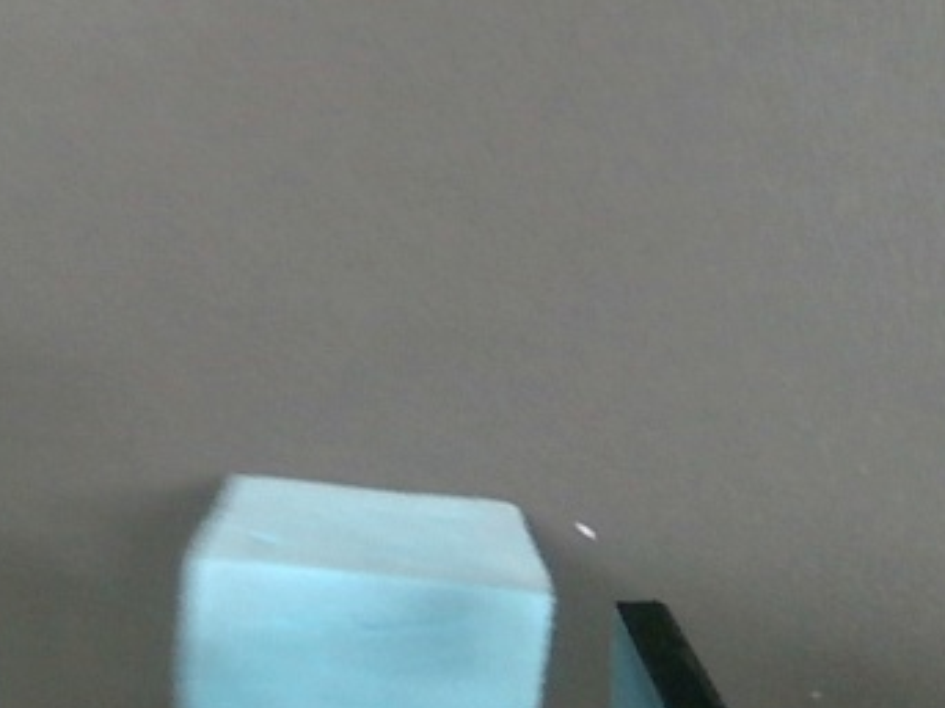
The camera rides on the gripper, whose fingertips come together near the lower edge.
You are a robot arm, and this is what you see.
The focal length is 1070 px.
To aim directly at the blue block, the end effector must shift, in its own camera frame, down.
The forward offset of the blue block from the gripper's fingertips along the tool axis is 0.02m.
